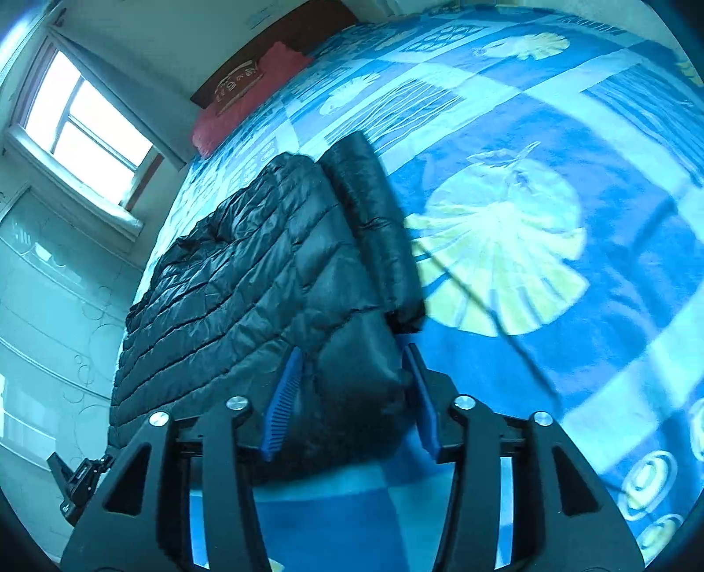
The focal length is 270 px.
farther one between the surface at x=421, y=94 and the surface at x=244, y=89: surface at x=244, y=89
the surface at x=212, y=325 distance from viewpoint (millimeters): 184
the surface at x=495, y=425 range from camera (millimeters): 61
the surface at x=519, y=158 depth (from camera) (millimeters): 143
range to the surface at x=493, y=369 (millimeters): 106
